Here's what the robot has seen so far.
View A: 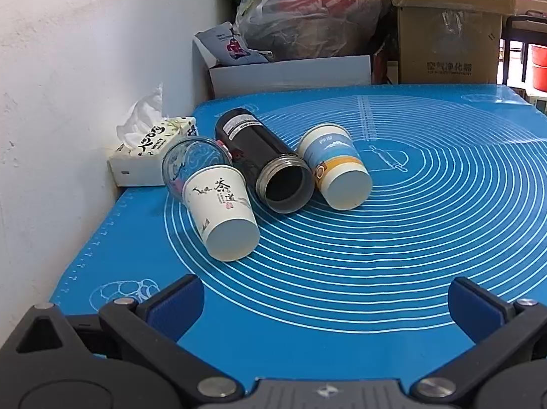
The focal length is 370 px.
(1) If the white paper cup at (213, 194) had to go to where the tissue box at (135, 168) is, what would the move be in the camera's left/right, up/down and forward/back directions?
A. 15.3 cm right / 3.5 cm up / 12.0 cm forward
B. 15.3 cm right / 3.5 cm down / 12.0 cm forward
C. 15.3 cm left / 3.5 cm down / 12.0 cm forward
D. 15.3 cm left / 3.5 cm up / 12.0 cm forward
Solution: D. 15.3 cm left / 3.5 cm up / 12.0 cm forward
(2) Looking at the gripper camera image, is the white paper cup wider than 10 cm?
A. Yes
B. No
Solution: B. No
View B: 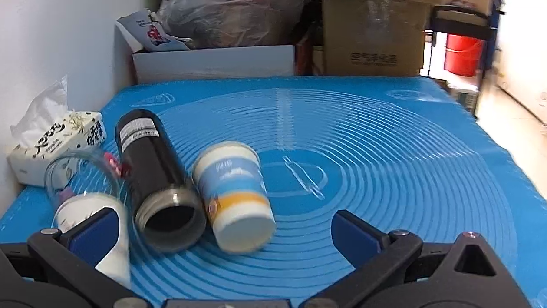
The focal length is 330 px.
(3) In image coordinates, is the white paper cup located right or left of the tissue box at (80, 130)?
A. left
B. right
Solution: B. right
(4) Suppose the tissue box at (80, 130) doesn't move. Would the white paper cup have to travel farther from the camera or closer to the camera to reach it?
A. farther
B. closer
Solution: A. farther
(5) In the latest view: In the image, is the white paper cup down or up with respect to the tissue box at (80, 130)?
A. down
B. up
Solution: A. down
